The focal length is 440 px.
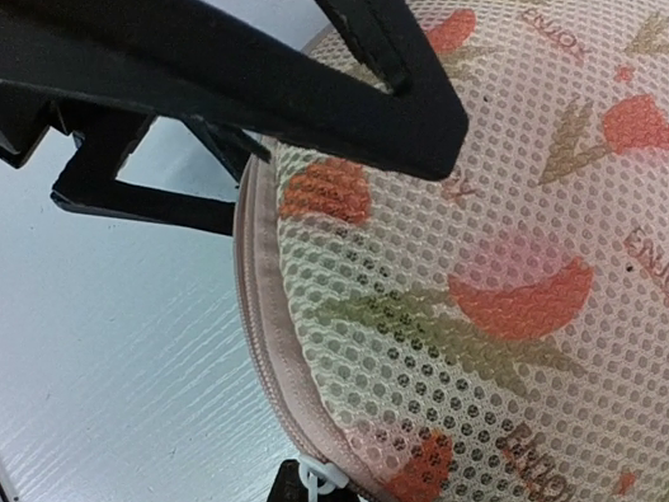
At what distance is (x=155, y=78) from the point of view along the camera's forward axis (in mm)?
47

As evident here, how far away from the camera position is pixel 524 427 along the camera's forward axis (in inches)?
2.72

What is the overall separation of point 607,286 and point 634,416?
0.03m

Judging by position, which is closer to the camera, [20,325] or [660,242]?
[660,242]

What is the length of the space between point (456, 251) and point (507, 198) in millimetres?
16

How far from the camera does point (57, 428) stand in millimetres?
180

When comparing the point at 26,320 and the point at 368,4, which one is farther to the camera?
the point at 26,320

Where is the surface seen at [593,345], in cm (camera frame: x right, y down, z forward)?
(4.9, 1.7, 7.2)

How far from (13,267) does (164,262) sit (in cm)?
11.3

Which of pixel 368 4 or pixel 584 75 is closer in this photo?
pixel 368 4

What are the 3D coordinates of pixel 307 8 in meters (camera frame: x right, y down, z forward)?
(-0.012, -0.121, 0.195)

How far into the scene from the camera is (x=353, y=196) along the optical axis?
0.283 ft

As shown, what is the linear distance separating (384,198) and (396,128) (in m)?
0.02

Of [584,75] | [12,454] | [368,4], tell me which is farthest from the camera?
[12,454]

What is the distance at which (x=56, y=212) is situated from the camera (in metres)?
0.20

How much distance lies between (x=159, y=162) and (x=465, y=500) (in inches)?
7.42

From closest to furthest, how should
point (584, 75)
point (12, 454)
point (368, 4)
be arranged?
point (368, 4) → point (584, 75) → point (12, 454)

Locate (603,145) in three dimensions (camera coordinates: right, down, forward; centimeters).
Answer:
(6.0, -2.3, 8.3)

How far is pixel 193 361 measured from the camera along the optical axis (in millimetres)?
172

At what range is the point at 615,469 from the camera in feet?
0.21

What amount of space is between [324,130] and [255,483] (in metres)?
0.15

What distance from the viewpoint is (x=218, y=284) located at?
176 mm

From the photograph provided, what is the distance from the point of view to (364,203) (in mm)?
85
